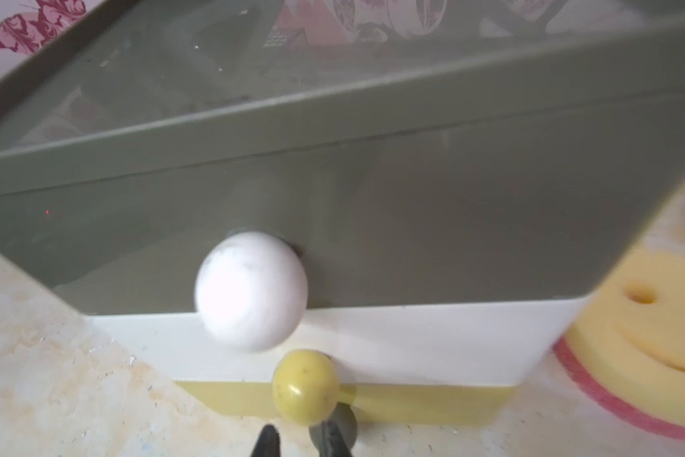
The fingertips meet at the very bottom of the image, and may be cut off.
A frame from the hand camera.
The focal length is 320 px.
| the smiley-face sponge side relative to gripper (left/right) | Right. |
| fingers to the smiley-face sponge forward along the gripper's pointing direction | 7.6 centimeters. |
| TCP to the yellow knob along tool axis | 2.8 centimeters. |
